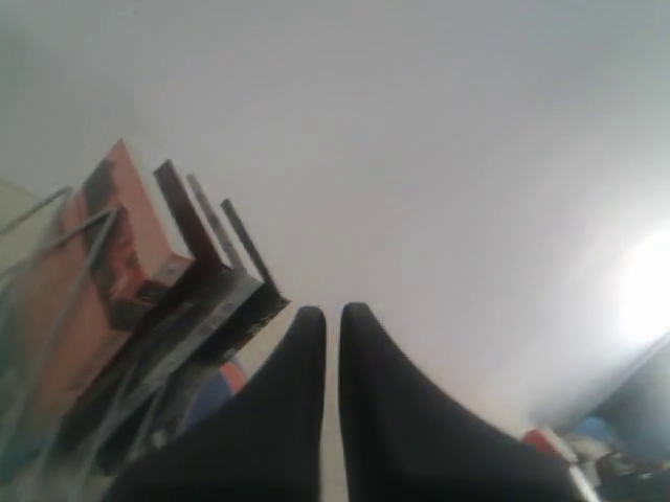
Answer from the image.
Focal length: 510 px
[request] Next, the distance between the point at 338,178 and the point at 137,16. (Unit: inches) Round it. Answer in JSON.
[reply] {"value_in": 15}
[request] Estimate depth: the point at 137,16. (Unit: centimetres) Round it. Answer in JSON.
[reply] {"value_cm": 59}
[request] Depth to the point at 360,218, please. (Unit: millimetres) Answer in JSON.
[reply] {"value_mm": 913}
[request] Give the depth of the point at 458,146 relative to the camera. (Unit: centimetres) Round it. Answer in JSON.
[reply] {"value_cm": 89}
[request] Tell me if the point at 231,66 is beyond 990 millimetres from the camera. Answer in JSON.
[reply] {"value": false}
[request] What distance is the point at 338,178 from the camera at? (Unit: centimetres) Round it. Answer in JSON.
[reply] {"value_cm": 84}
